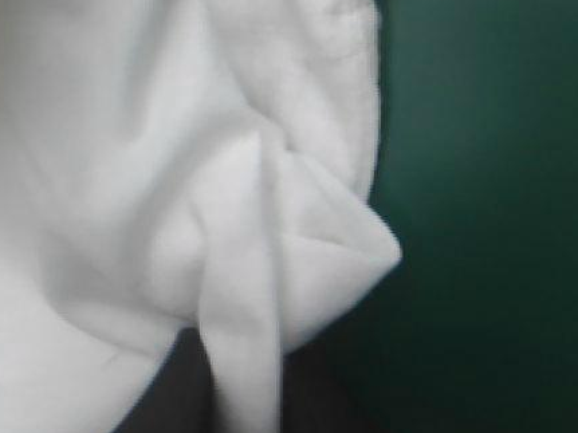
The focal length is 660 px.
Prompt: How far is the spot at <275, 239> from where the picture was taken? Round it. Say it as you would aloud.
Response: eleven centimetres

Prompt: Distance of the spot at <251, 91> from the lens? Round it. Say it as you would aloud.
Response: eleven centimetres

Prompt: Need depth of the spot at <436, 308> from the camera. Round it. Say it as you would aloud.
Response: eleven centimetres

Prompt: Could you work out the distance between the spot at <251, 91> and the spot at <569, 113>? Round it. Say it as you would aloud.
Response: five centimetres

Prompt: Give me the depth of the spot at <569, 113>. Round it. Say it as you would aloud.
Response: ten centimetres

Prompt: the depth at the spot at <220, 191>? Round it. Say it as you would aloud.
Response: eleven centimetres

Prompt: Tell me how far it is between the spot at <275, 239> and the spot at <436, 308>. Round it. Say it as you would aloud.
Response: three centimetres

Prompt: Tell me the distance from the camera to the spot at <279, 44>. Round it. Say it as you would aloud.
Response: eleven centimetres

